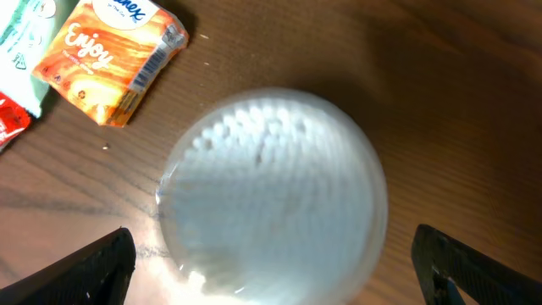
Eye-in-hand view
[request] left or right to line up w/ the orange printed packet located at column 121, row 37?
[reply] left
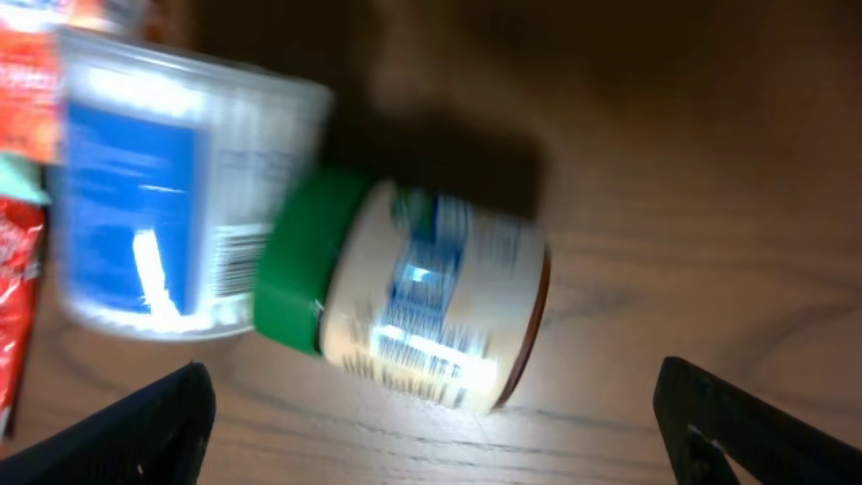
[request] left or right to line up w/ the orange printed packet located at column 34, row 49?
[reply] left
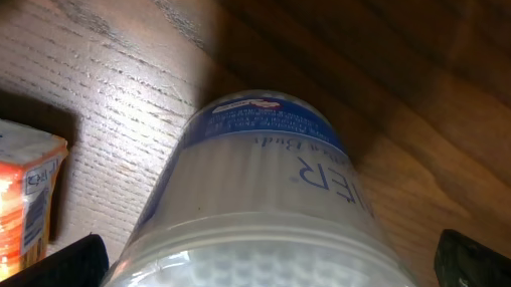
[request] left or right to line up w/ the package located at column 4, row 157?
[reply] left
